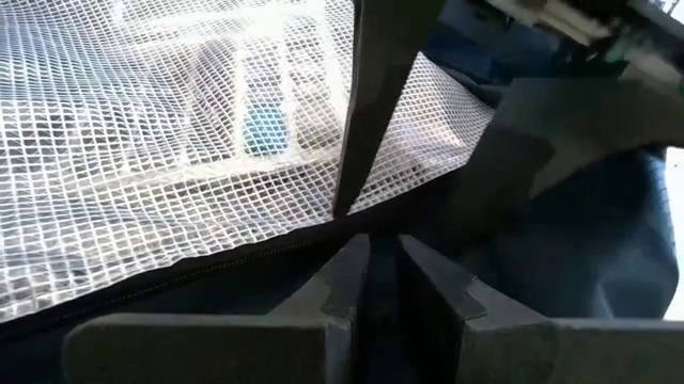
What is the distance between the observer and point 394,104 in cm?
9.8

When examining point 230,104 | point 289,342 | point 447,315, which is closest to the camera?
point 289,342

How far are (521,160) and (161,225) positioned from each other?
12.2 centimetres

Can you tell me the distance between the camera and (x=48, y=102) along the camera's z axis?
0.457 feet

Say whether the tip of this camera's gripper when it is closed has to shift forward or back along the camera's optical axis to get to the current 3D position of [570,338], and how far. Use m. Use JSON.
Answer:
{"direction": "back", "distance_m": 0.075}

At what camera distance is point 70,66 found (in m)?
0.159

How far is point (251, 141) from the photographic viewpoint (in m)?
0.149

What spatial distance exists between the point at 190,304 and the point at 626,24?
0.151 meters

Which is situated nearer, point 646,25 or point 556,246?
point 646,25

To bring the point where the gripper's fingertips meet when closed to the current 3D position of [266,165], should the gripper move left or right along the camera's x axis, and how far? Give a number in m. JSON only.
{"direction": "left", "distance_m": 0.043}

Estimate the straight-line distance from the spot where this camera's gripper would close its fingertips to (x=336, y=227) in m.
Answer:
0.020

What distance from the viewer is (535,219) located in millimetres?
130

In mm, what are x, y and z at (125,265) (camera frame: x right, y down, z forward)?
(-69, 22, 108)

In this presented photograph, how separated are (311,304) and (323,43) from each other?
0.520ft

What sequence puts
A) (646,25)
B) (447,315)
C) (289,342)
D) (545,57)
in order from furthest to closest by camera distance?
(545,57) > (646,25) > (447,315) > (289,342)

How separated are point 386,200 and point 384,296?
0.040m

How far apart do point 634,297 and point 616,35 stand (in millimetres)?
85

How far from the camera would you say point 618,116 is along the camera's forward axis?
9.5cm

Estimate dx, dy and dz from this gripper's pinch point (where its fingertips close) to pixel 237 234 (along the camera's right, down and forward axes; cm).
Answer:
(-4.8, -0.5, 1.2)

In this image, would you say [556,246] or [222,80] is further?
[222,80]

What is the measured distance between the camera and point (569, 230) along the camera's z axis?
0.416ft

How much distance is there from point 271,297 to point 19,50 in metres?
0.167

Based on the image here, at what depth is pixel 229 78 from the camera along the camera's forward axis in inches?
6.53

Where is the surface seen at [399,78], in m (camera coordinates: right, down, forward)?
(0.015, -0.032, 0.094)

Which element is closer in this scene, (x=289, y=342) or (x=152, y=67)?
(x=289, y=342)

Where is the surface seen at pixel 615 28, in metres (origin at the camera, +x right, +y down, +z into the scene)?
(0.075, -0.047, 0.096)

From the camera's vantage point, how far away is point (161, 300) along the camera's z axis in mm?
108
